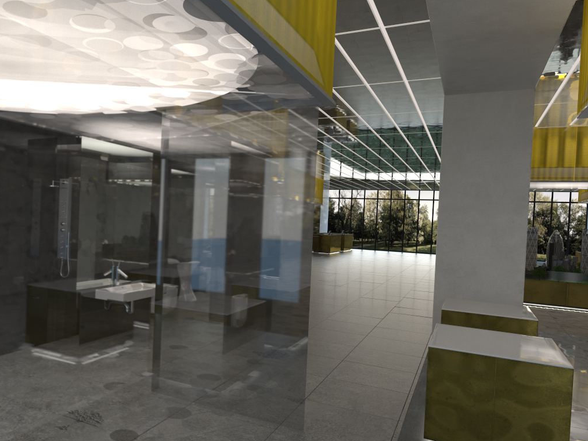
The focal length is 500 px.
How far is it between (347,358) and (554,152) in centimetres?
1252

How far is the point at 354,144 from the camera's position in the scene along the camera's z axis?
894 inches

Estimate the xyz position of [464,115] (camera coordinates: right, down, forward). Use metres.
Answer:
(3.52, -2.25, 11.82)

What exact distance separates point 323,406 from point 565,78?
9971mm

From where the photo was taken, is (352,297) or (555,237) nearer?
(352,297)

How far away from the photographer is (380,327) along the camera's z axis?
12790 millimetres

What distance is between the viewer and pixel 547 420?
5723mm

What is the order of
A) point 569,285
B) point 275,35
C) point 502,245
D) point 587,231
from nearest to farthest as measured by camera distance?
point 275,35
point 502,245
point 569,285
point 587,231

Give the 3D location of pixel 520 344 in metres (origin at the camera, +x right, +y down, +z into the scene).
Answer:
(2.56, 1.46, 6.57)

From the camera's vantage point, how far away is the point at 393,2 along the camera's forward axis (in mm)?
8235

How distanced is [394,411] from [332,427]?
3.88 feet

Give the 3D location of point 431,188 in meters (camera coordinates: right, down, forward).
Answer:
(11.79, -2.79, 48.32)

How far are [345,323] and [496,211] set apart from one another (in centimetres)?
417

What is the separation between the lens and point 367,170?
33684 mm

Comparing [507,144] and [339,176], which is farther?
[339,176]

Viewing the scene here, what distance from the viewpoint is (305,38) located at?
5.01 m

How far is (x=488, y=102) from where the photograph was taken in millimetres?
11683

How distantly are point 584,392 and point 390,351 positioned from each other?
2933mm

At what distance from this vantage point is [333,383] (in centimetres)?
797

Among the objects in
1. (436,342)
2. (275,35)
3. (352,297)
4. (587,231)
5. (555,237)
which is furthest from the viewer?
(555,237)

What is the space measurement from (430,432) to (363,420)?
873mm

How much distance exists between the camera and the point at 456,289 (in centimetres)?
1180
